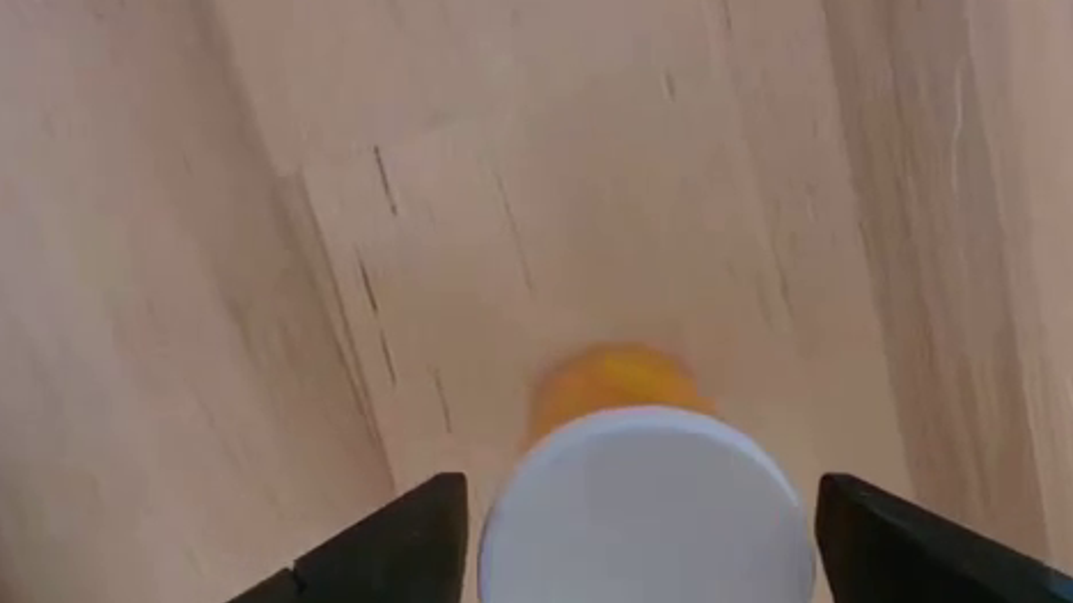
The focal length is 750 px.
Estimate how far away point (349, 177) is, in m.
0.15
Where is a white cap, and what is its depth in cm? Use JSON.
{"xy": [645, 549], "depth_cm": 9.2}
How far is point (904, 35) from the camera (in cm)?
14.5
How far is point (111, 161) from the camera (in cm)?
14.7
